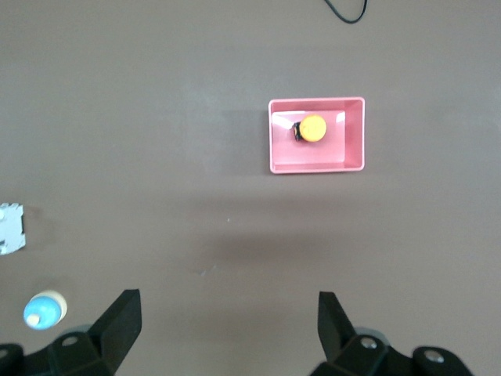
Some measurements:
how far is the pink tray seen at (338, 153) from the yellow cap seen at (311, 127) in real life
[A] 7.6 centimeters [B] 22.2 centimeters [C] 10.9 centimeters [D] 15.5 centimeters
C
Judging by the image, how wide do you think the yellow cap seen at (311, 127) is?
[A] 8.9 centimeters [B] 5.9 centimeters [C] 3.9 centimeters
C
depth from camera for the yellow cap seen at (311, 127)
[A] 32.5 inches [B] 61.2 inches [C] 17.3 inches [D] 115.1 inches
C
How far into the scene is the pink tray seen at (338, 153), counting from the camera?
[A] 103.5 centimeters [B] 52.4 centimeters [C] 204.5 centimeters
B
